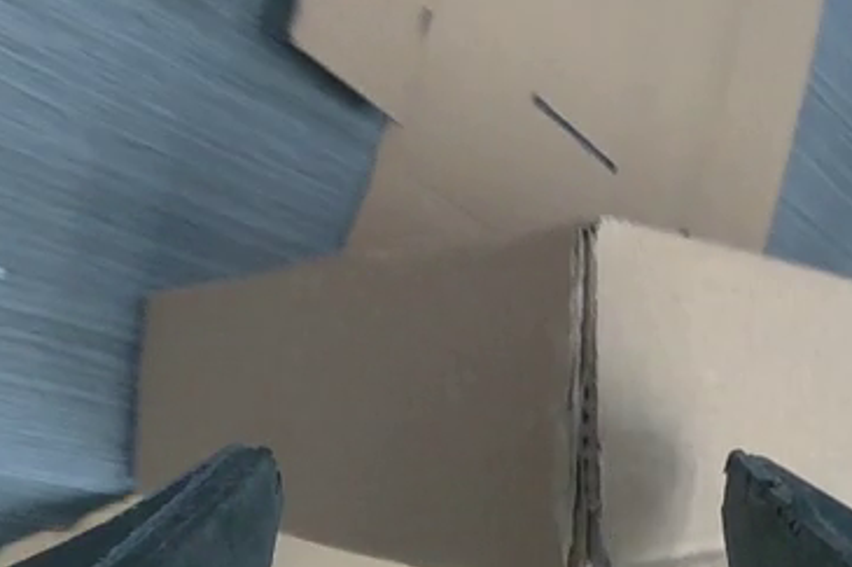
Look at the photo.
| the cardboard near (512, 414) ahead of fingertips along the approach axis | 0.011 m |
